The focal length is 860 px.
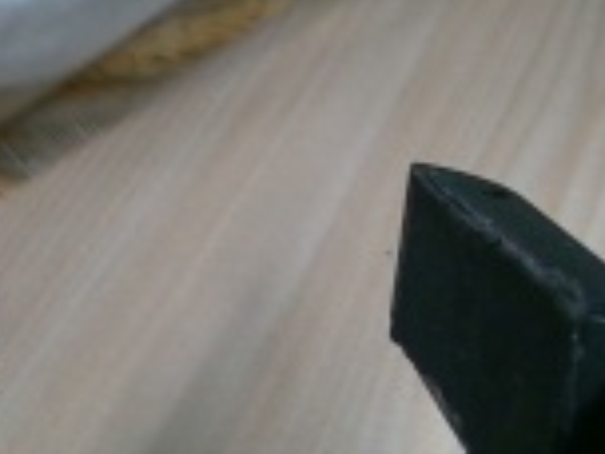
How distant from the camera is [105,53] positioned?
0.546ft

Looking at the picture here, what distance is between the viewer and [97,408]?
5.98 inches

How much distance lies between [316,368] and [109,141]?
0.063 metres

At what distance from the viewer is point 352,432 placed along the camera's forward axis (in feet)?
0.525

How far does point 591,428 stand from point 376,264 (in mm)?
107

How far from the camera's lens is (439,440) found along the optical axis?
0.534 ft

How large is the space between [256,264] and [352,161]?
0.033 m

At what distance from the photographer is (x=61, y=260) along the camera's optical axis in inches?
6.45

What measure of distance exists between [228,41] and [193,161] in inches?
1.24

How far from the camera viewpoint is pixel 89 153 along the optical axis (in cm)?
17.6

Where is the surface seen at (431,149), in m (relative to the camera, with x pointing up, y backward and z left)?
(0.017, -0.194, -0.026)

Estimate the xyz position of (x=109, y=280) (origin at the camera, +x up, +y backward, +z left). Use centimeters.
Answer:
(-1.0, -16.4, 3.7)

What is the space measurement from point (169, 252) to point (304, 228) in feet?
0.092

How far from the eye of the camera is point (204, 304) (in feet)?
0.543

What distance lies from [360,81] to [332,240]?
0.042 metres

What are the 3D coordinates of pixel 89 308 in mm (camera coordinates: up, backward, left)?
(-16, -160, 40)

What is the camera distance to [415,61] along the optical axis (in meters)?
0.205

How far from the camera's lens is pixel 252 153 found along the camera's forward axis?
18.4 cm
